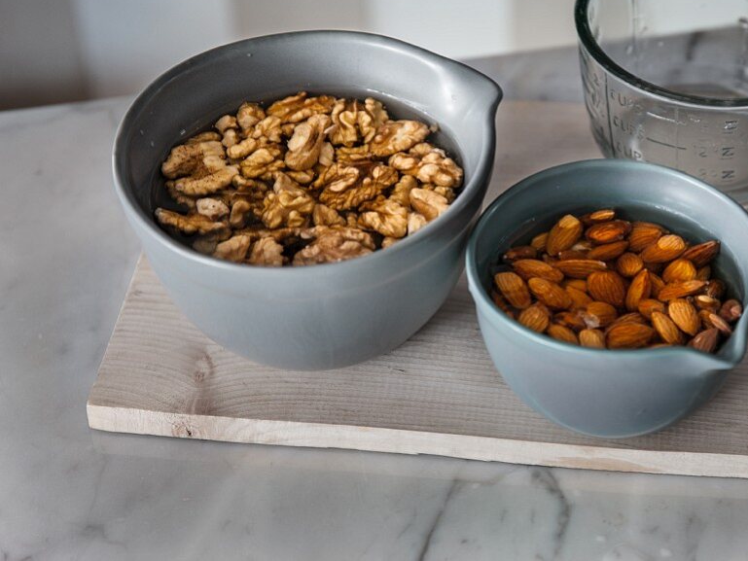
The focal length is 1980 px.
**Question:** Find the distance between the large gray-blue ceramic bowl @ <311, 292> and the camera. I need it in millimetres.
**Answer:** 814 mm

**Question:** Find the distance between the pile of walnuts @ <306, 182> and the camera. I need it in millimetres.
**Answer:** 896 mm

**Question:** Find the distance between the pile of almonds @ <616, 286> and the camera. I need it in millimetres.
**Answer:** 866 mm

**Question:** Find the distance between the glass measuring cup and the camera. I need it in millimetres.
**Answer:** 1071 mm

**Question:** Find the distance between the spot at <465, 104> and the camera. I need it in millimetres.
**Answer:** 895 mm

